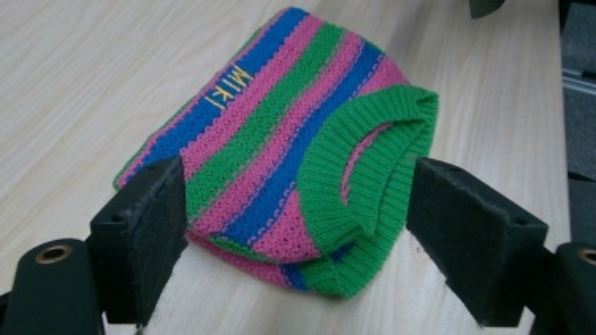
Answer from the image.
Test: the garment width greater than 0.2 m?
no
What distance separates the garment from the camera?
0.20 m
